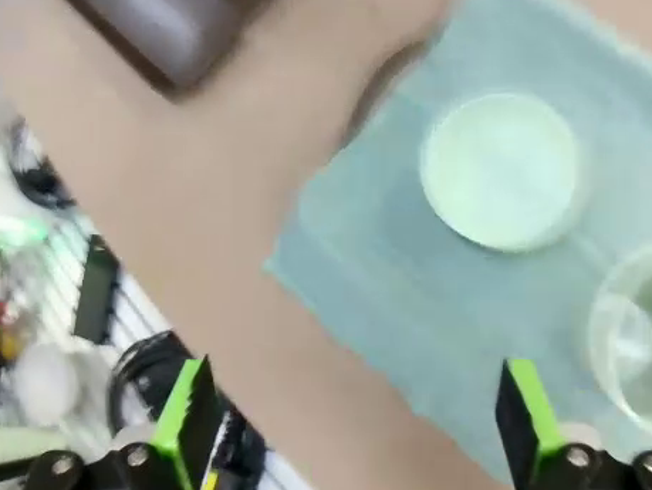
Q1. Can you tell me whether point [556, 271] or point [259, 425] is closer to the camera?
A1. point [556, 271]

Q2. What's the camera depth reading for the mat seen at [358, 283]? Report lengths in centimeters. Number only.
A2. 40.5

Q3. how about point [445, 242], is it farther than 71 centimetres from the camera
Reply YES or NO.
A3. NO.

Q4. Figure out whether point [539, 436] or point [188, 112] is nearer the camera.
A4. point [539, 436]

